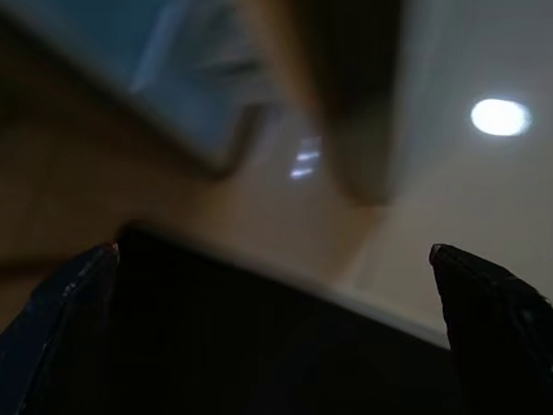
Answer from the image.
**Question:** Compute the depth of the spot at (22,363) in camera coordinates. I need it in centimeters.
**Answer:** 6.9 cm or so.

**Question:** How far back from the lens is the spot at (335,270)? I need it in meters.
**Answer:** The depth is 0.697 m.

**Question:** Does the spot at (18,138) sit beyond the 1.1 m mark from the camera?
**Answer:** nope

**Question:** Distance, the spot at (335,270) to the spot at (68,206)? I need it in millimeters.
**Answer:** I get 436 mm.

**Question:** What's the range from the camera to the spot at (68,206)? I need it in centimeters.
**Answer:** Its depth is about 80.9 cm.

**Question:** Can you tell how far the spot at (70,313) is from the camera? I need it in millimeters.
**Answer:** The depth is 79 mm.

